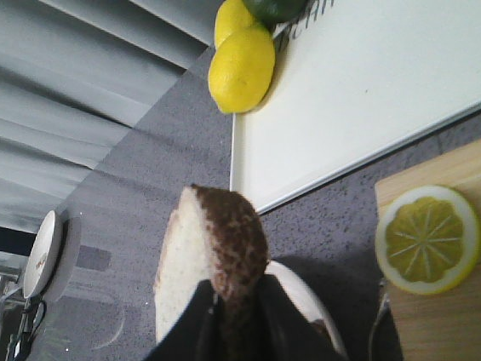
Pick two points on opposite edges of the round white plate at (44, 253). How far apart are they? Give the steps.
Actual size: about 20.3 cm
Edge pixels: (29, 297), (57, 215)
Apparent size = sqrt((57 - 29)^2 + (297 - 215)^2) = 87 px
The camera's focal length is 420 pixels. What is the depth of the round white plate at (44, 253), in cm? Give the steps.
Depth = focal length * actual size / apparent size = 420 * 20.3 / 87 = 98.0 cm
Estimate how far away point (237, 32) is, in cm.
41.2
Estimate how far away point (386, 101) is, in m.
0.30
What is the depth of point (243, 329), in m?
0.10
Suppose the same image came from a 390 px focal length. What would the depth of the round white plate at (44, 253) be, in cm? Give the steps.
Depth = focal length * actual size / apparent size = 390 * 20.3 / 87 = 91.0 cm
